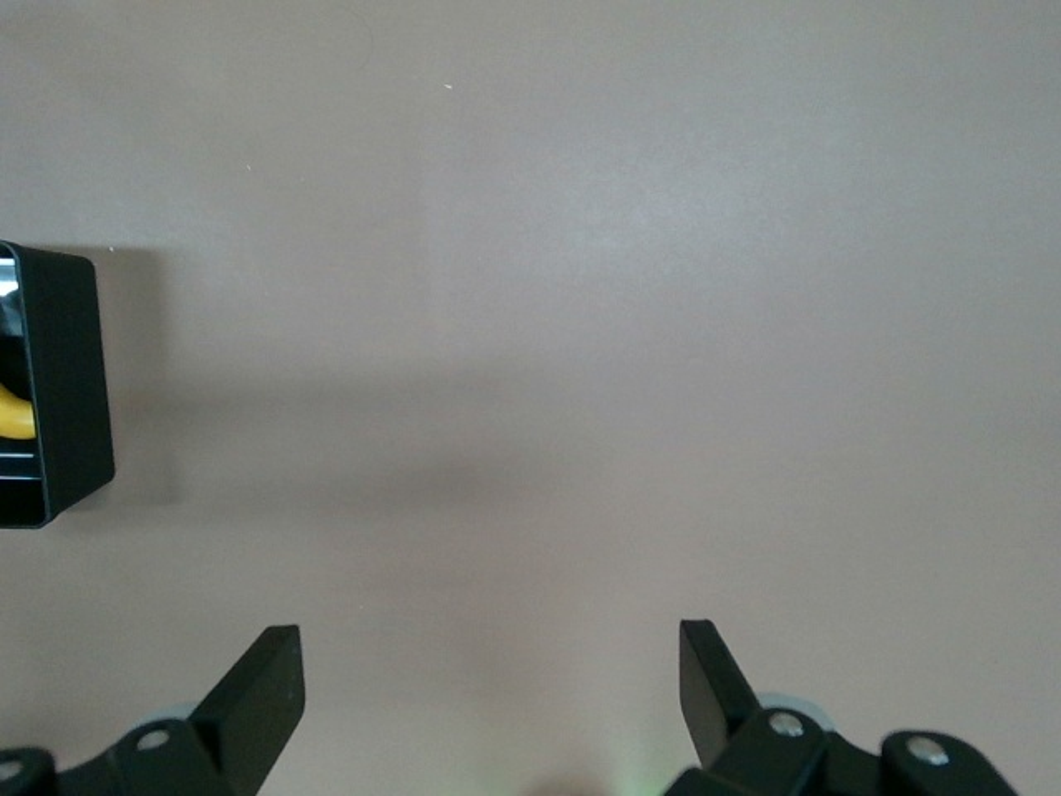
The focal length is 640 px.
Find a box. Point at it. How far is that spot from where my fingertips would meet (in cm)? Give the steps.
Where the fingertips would meet: pixel (492, 634), depth: about 16.4 cm
Box: pixel (67, 382), depth: about 56.3 cm
Forward = object depth - fingertip depth = 56.3 - 16.4 = 39.9 cm
Right of the fingertips: about -40.3 cm
Down from the fingertips: about -7.6 cm
Straight-line distance = sqrt(forward^2 + right^2 + down^2) = sqrt(39.9^2 + (-40.3)^2 + (-7.6)^2) = 57.2 cm
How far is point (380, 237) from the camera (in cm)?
59.7
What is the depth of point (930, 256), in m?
0.589
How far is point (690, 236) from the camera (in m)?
0.591
